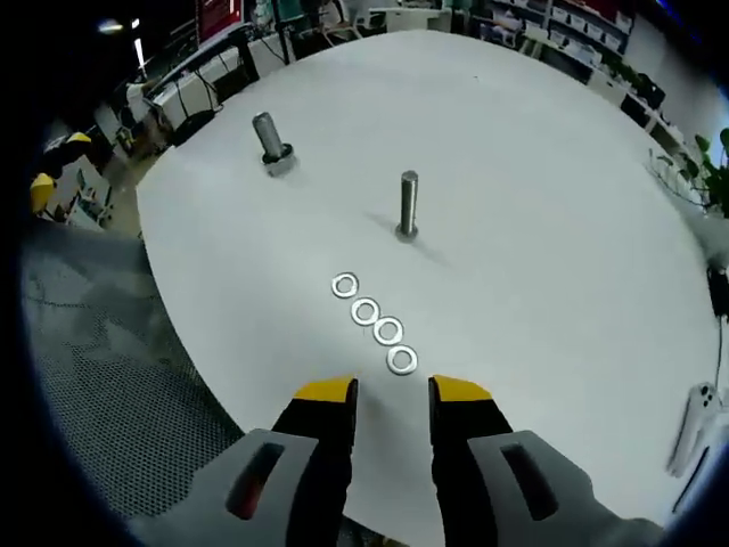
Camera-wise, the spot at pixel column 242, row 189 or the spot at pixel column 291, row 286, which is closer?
the spot at pixel column 291, row 286
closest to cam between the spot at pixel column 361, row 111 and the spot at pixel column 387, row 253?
the spot at pixel column 387, row 253
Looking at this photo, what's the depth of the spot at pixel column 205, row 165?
251 millimetres
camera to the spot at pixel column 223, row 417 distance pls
125 millimetres
